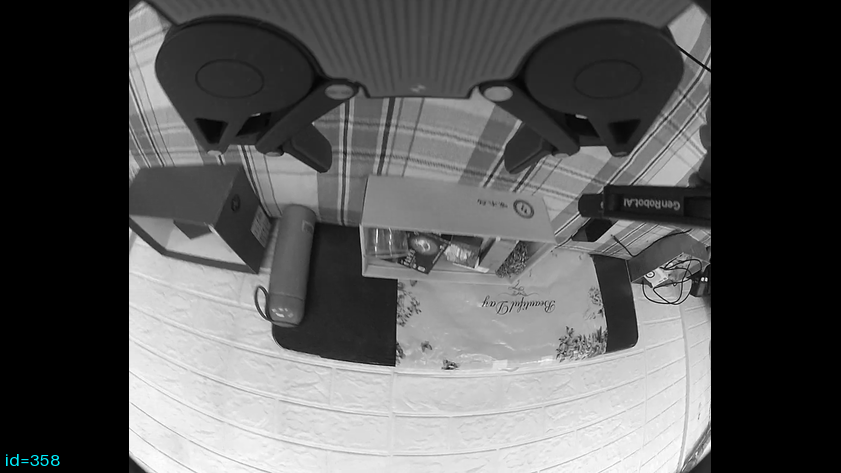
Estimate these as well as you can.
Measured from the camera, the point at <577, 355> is 47.1 centimetres away.
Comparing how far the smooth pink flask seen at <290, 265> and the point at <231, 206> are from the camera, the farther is the smooth pink flask seen at <290, 265>.
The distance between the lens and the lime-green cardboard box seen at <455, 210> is 36.1 centimetres.
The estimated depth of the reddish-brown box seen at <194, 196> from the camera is 29.1 centimetres.
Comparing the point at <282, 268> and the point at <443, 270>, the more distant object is the point at <443, 270>.
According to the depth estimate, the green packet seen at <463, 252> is 40.0 centimetres from the camera.
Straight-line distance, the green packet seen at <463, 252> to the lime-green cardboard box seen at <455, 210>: 7.2 centimetres.
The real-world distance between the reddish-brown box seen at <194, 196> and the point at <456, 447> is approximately 59.2 centimetres.
